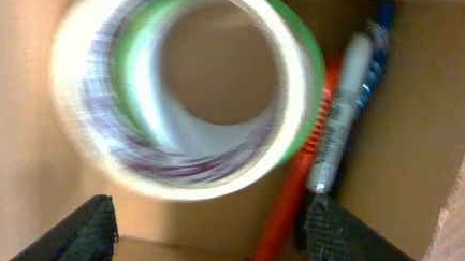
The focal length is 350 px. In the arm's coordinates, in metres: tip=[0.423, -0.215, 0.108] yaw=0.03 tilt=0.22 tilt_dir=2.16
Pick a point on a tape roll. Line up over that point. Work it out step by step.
Tape roll: at (172, 176)
Spot straight below the gripper: (237, 94)
Error right in the picture ≈ -0.023 m
Error up in the picture ≈ -0.018 m
Picture right, in the arm's axes = (cos(yaw), sin(yaw)) = (cos(0.03), sin(0.03)) = (1.000, 0.030)
Picture up, in the arm's axes = (-sin(yaw), cos(yaw)) = (-0.030, 1.000)
Move = error right * picture right + error up * picture up = -0.023 * (1.000, 0.030) + (-0.018) * (-0.030, 1.000) = (-0.022, -0.019) m
Goal = tip + move = (0.423, -0.215) + (-0.022, -0.019) = (0.401, -0.234) m
Distance to move = sqrt((-0.022)^2 + (-0.019)^2) = 0.029 m
Lined up already (within 0.02 m)? 0.029 >= 0.02, so no
